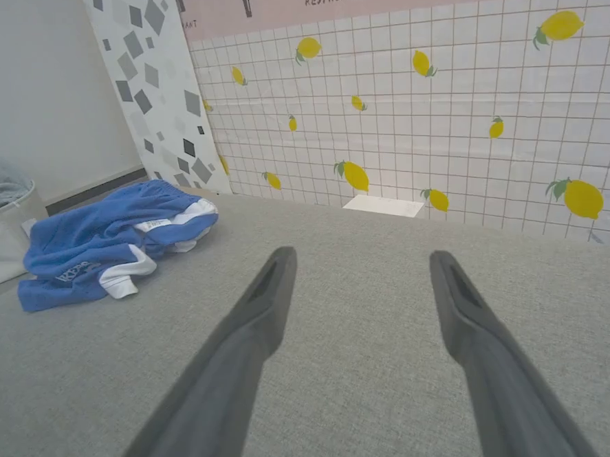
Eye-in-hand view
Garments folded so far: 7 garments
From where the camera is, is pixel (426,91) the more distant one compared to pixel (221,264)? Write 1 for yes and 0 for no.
1
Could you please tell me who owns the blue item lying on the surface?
Sorry, the photo can't show that.
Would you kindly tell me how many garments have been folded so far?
7 garments
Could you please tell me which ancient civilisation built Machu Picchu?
Machu Picchu was built by the Inca civilisation in the fifteenth century.
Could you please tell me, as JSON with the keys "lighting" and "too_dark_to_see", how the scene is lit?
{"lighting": "soft and even", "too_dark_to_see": false}
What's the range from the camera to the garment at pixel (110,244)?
approx. 15 in
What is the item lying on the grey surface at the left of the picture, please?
It is a crumpled piece of blue and white fabric, apparently a garment.
